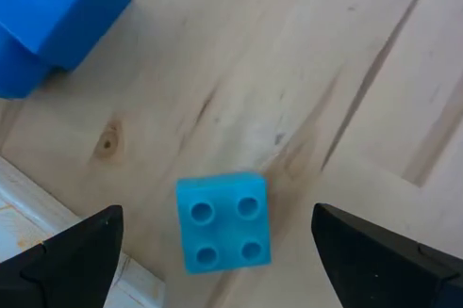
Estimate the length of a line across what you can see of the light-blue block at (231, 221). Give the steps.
Physical span ≈ 3.2 cm
Edge pixels: (180, 227), (269, 217)
Span in the image = √((269 - 180)² + (227 - 217)²) = 90 px
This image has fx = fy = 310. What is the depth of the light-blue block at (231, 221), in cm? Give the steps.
Distance from the camera = focal length · physical span / span in the image = 310 · 3.2 / 90 = 11.0 cm
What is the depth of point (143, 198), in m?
0.125
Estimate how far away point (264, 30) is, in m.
0.119
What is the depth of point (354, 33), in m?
0.121
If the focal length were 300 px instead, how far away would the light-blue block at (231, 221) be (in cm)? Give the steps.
Distance from the camera = focal length · physical span / span in the image = 300 · 3.2 / 90 = 10.7 cm
